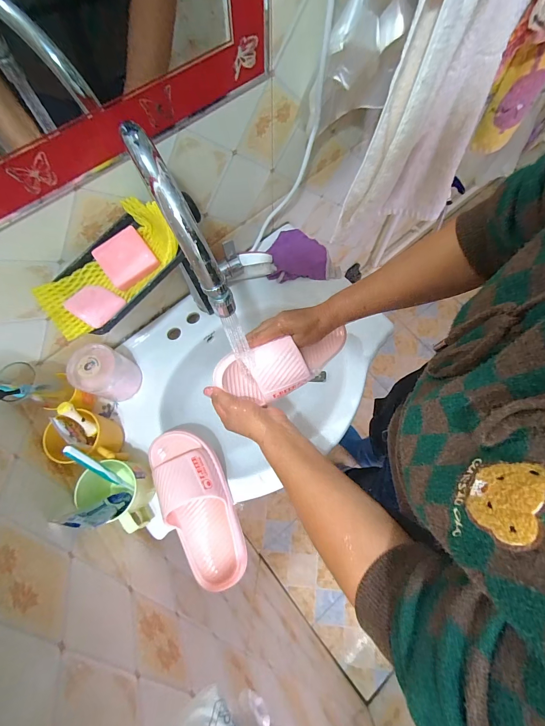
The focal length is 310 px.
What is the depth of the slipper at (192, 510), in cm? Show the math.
Edge pixels: (173, 430), (222, 591)
Real size across the view ~ 27.5 cm
Apparent size = sqrt((222 - 173)**2 + (591 - 430)**2) = 168 px
Distance = focal length * real size / apparent size = 310 * 27.5 / 168 = 50.7 cm
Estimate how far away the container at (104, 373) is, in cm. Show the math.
Edge pixels: (69, 359), (140, 386)
Real size across the view ~ 13.8 cm
Apparent size = sqrt((140 - 69)**2 + (386 - 359)**2) = 76 px
Distance = focal length * real size / apparent size = 310 * 13.8 / 76 = 56.3 cm
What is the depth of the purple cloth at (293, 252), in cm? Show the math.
Edge pixels: (265, 251), (327, 251)
Real size across the view ~ 13.4 cm
Apparent size = 327 - 265 = 62 px
Distance = focal length * real size / apparent size = 310 * 13.4 / 62 = 67.0 cm
